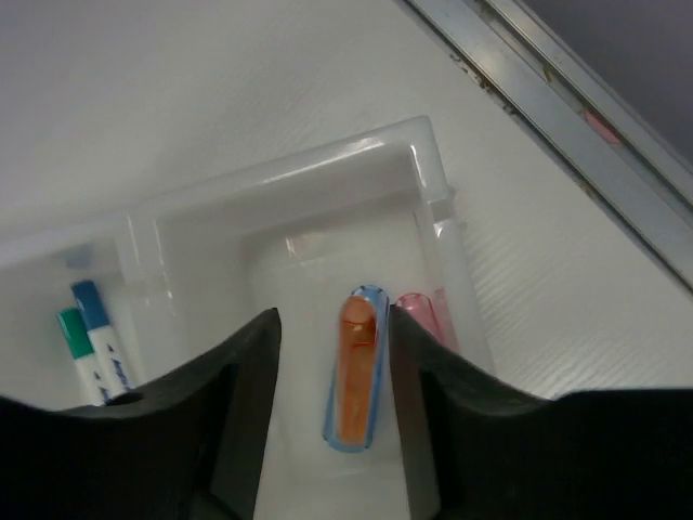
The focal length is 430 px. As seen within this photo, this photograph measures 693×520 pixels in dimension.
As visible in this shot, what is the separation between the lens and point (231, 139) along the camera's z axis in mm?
244

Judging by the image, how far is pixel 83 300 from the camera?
238mm

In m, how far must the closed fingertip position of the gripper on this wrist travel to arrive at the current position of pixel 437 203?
0.06

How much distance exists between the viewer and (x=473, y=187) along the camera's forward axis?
0.23m

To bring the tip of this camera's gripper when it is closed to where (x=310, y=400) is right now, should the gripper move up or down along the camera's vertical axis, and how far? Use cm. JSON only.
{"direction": "down", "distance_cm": 5.4}

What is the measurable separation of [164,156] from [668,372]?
11.61 inches

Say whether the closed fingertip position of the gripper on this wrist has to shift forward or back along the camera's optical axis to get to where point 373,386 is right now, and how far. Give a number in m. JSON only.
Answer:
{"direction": "forward", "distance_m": 0.060}

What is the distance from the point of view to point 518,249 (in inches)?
8.81

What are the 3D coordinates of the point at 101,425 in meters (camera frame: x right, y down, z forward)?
(-0.026, 0.017, 0.044)

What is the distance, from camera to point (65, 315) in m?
0.24

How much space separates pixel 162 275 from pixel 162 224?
0.064 ft

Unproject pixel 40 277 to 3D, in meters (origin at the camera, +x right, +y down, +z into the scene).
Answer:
(-0.149, 0.007, 0.205)

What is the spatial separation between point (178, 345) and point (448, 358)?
110 millimetres

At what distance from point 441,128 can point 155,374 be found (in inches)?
7.11

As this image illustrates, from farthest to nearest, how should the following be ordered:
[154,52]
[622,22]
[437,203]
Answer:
[154,52]
[622,22]
[437,203]

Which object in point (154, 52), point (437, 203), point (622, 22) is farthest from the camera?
point (154, 52)

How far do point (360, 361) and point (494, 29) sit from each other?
19.1 cm

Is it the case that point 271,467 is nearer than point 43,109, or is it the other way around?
point 271,467

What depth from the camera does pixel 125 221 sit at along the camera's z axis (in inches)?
6.57

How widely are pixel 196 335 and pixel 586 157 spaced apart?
21.1 cm

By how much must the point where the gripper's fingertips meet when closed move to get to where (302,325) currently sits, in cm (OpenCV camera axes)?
(-2.0, 1.4, 8.2)

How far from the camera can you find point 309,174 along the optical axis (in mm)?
161

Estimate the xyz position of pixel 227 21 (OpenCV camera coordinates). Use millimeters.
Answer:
(-70, -140, 246)

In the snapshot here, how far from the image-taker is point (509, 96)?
227mm

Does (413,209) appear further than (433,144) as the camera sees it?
Yes

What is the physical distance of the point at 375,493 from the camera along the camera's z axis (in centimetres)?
22.5

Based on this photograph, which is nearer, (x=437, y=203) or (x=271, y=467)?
(x=437, y=203)
